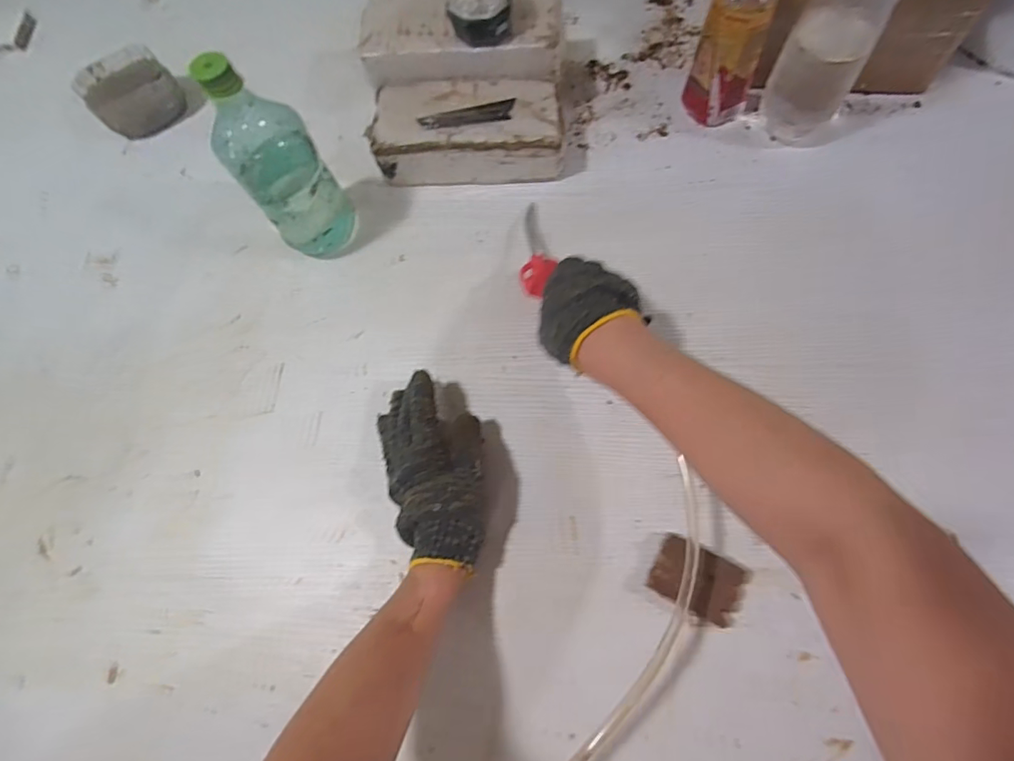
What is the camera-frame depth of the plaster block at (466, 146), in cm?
58.9
